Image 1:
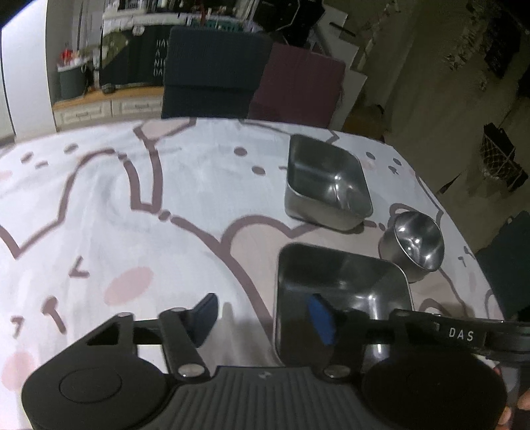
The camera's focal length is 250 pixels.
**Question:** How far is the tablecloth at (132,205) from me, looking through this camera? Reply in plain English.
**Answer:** Looking through the camera, the tablecloth at (132,205) is about 0.237m away.

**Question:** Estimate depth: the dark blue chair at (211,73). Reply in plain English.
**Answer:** Relative to the camera, the dark blue chair at (211,73) sits at a depth of 0.773m.

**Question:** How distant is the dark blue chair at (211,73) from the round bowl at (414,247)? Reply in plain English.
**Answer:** The distance separating the round bowl at (414,247) and the dark blue chair at (211,73) is roughly 0.900m.

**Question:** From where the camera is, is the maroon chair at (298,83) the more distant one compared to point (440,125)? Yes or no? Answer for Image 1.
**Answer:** no

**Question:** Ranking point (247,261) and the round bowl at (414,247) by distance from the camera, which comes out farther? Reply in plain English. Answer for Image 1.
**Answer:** Out of point (247,261) and the round bowl at (414,247), the one further from the camera is the round bowl at (414,247).

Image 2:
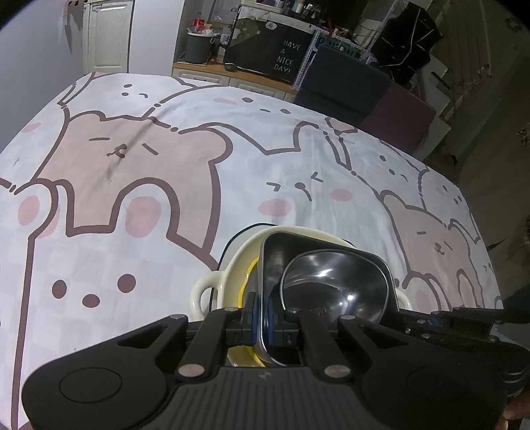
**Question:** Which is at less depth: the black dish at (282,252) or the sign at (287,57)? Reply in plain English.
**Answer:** Looking at the black dish at (282,252) and the sign at (287,57), what sits nearer the lens is the black dish.

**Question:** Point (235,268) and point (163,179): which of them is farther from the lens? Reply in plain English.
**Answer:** Looking at point (235,268) and point (163,179), the one further back is point (163,179).

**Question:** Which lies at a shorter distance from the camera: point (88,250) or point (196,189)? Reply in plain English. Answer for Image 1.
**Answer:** Comparing point (88,250) and point (196,189), the smaller distance from the camera belongs to point (88,250).

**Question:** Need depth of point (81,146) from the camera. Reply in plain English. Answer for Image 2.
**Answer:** In camera coordinates, point (81,146) has a depth of 0.293m.

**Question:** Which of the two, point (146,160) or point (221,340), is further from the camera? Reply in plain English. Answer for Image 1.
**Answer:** As for point (146,160) and point (221,340), the farther away is point (146,160).

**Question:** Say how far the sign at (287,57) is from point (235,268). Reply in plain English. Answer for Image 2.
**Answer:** The distance separating the sign at (287,57) and point (235,268) is roughly 2.041m.

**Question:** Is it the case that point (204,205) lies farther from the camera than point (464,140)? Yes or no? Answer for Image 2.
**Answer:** no

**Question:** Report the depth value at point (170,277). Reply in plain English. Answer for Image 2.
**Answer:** Looking through the camera, point (170,277) is about 0.248m away.

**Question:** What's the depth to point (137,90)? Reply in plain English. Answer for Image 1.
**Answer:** Measured from the camera, point (137,90) is 1.405m away.

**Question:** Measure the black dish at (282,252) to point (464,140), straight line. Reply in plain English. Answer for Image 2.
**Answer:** The direct distance between the black dish at (282,252) and point (464,140) works out to 3.464m.

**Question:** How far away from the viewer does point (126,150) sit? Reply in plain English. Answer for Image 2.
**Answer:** The distance between the lens and point (126,150) is 0.315m.

